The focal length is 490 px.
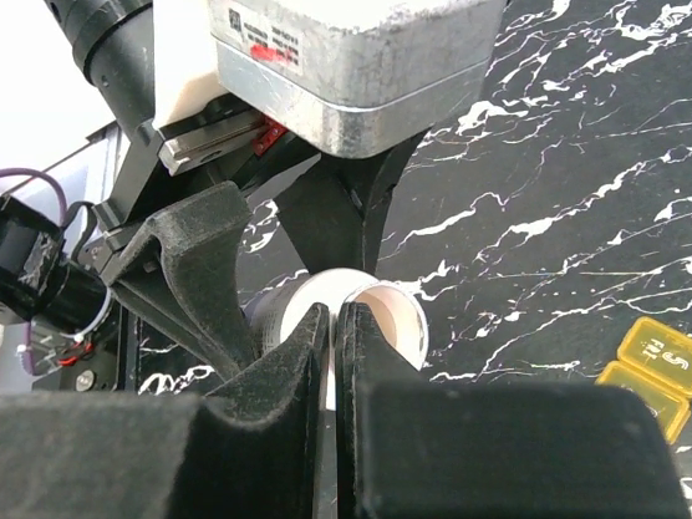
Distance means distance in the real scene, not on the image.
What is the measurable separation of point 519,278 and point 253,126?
245mm

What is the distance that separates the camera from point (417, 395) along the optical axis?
34 mm

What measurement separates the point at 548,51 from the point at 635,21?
0.227ft

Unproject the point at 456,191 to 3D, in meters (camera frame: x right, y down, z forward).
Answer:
(0.086, -0.054, 0.380)

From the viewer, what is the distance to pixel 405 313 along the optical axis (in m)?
0.166

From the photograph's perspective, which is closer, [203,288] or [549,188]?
[203,288]

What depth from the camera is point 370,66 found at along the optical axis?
7.0cm

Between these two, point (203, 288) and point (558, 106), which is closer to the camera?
point (203, 288)

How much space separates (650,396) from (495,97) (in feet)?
0.886

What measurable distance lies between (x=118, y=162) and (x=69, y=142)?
0.115 metres

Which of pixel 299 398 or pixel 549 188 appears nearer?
pixel 299 398

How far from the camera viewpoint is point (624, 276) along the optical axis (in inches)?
11.59

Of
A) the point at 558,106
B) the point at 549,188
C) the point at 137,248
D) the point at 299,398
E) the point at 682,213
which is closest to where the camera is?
the point at 299,398

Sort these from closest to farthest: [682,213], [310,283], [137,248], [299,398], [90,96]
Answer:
[299,398] < [137,248] < [310,283] < [682,213] < [90,96]

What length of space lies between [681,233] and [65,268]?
477 millimetres

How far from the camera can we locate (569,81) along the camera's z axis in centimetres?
38.6

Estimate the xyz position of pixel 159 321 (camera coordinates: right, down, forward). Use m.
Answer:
(-0.070, 0.024, 0.188)

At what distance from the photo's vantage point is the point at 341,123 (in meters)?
0.076

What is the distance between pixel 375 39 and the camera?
0.067 metres

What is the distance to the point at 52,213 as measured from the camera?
63.6cm

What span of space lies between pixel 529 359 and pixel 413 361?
0.526 ft

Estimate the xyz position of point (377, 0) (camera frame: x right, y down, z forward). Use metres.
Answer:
(0.004, -0.037, 0.068)

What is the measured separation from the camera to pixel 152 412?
33 millimetres
